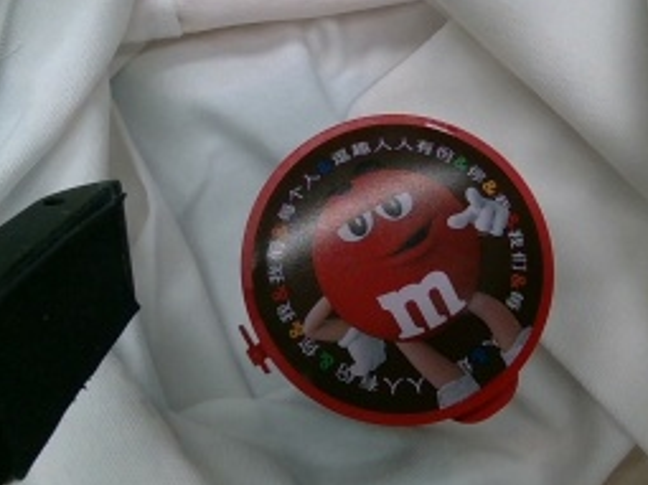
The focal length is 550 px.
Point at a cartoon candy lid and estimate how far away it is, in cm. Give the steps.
Position in the image: (397, 265)
Opposite edges: (242, 269), (550, 269)
Apparent size = 550 − 242 = 308 px
Actual size ≈ 6.2 cm
Depth = focal length × actual size ÷ apparent size = 550 × 6.2 ÷ 308 = 11.1 cm
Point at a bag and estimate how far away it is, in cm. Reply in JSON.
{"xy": [77, 41], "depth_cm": 16.1}
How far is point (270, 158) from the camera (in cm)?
19.7
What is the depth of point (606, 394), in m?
0.148
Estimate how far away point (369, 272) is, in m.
0.109
